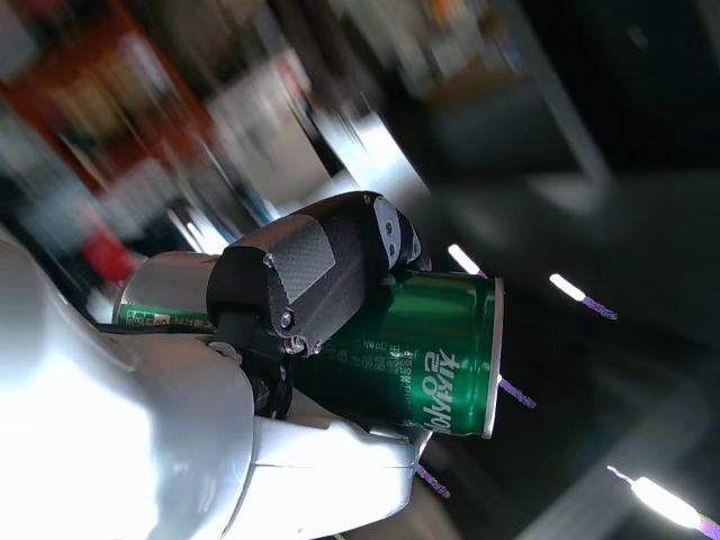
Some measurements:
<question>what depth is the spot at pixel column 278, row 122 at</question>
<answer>194.2 cm, roughly.</answer>
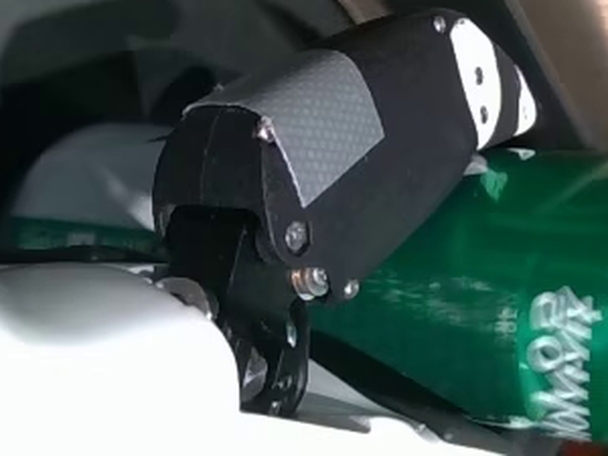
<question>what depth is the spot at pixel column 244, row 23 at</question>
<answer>21.6 cm, roughly.</answer>
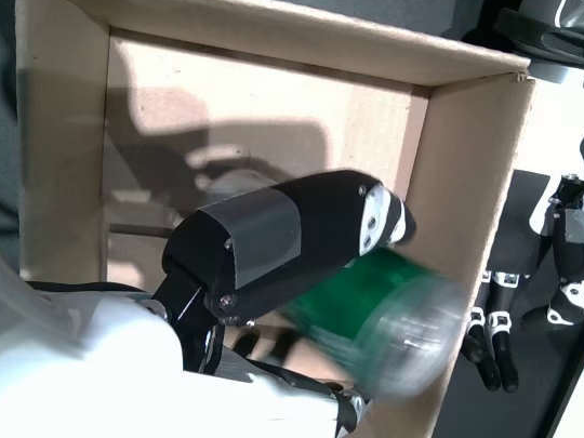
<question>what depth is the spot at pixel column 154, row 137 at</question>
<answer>24.5 cm, roughly.</answer>
